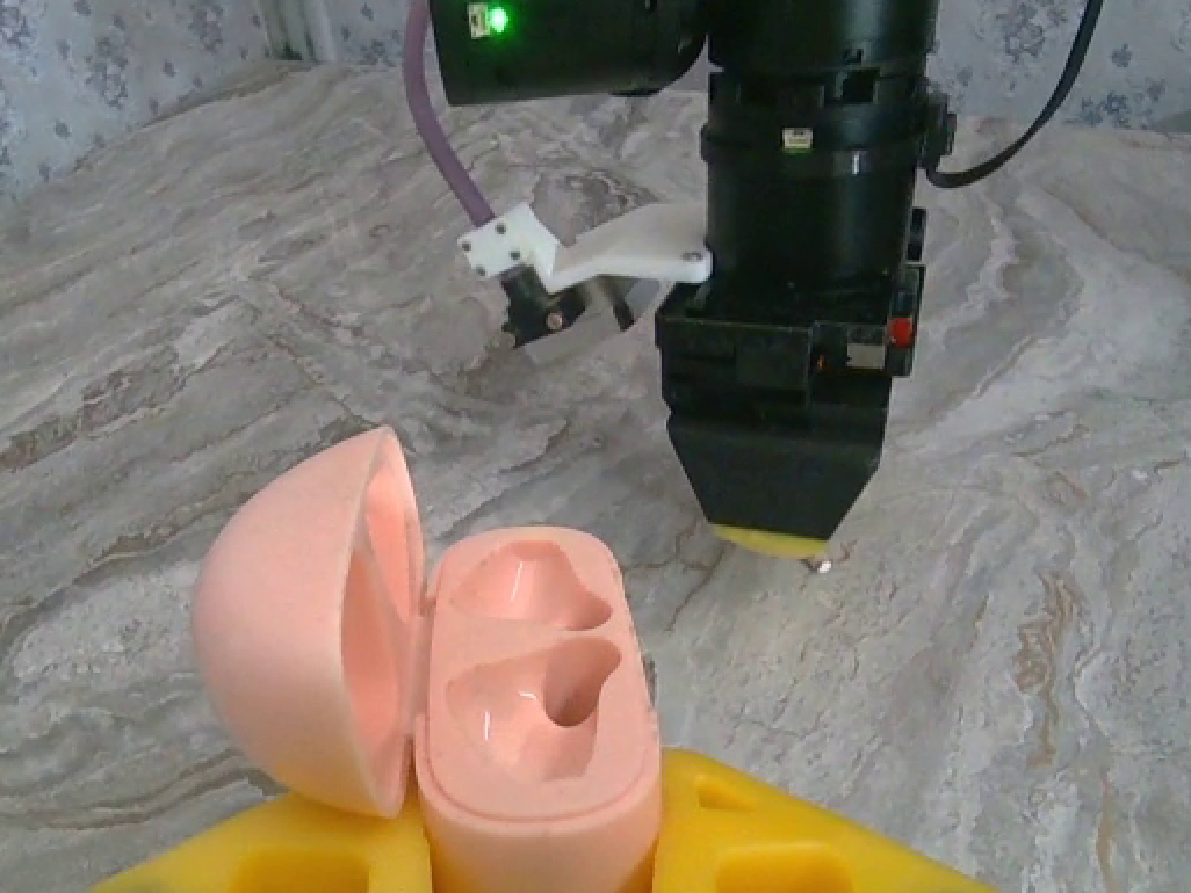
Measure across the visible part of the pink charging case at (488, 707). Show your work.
True size ≈ 4.3 cm
Edge pixels: (256, 496), (650, 855)
Size in the image = √((650 − 256)² + (855 − 496)²) = 533 px
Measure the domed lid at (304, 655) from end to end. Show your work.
True size ≈ 2.9 cm
Edge pixels: (298, 792), (315, 456)
Size in the image = √((315 − 298)² + (792 − 456)²) = 336 px
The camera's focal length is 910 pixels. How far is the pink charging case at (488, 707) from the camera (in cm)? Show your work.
Distance = focal length × true size / size in the image = 910 × 4.3 / 533 = 7.3 cm
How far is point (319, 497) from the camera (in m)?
0.08
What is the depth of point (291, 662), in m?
0.07
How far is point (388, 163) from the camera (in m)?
0.59
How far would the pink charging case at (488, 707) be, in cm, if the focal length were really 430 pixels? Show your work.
Distance = focal length × true size / size in the image = 430 × 4.3 / 533 = 3.5 cm
